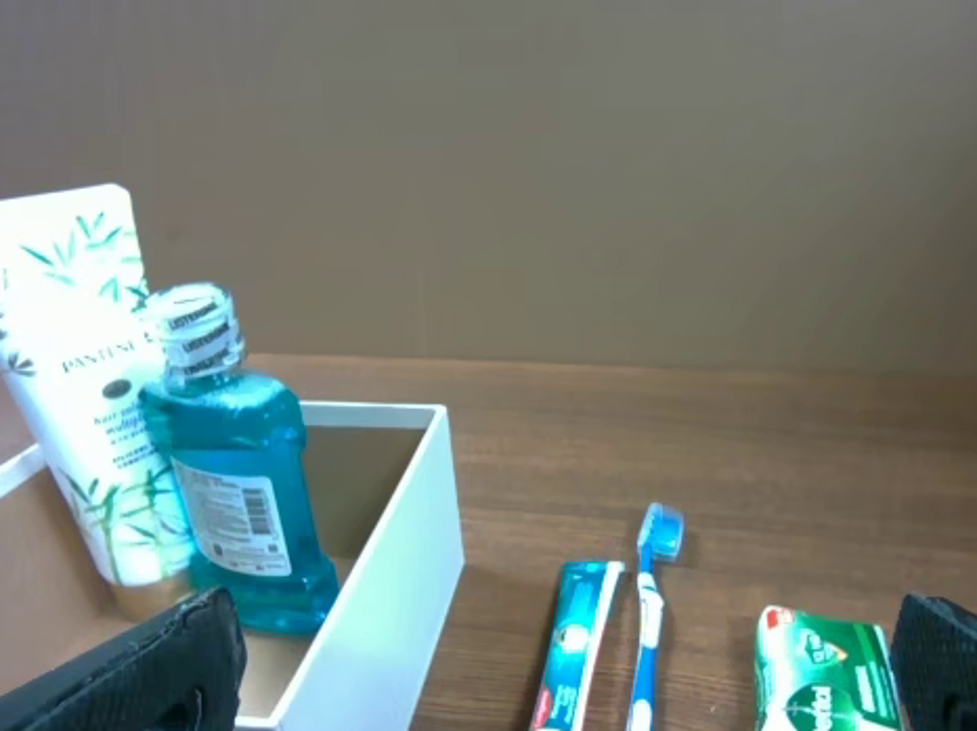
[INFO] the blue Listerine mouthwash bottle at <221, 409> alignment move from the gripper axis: left: 0.153 m / down: 0.059 m
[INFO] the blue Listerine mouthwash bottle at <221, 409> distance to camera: 0.282 m
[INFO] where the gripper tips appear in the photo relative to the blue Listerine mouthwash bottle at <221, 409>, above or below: below
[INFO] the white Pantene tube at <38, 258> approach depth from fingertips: 0.199 m
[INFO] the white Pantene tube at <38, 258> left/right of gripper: left
